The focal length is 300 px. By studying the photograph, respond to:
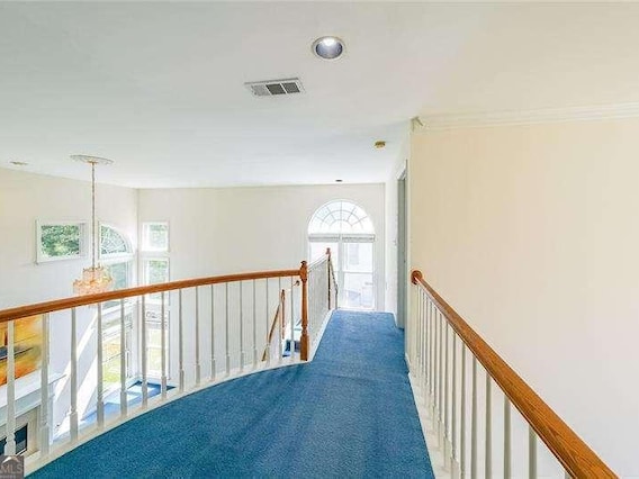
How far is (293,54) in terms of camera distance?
1.69m

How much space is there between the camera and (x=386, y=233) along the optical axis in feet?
19.9

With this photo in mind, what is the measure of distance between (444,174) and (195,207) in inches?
243

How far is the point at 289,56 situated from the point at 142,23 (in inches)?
28.9

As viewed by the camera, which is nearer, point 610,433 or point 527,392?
point 527,392

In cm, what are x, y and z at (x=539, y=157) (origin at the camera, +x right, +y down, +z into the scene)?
(184, -68, 255)

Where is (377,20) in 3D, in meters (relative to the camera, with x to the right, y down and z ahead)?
(0.27, -1.03, 1.42)

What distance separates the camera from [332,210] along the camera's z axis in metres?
6.80

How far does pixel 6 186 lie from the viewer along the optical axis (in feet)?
15.5

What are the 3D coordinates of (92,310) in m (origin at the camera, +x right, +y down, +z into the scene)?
(-4.70, 1.48, 6.14)

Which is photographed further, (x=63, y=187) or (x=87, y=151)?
(x=63, y=187)

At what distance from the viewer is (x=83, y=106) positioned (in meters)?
2.38

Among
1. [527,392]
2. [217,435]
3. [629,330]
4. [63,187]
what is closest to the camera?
[527,392]

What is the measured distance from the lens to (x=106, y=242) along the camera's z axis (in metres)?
6.72

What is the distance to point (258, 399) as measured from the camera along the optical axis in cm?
241

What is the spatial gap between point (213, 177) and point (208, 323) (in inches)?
136

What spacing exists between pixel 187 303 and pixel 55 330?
2.36 m

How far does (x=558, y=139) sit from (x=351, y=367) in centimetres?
272

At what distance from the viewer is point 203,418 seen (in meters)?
2.14

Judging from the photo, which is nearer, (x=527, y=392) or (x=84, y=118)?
(x=527, y=392)

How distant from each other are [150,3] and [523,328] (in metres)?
3.27

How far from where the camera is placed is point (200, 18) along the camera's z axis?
4.58 ft

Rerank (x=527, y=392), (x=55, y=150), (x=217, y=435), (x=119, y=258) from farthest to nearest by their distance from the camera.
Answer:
(x=119, y=258) > (x=55, y=150) > (x=217, y=435) > (x=527, y=392)
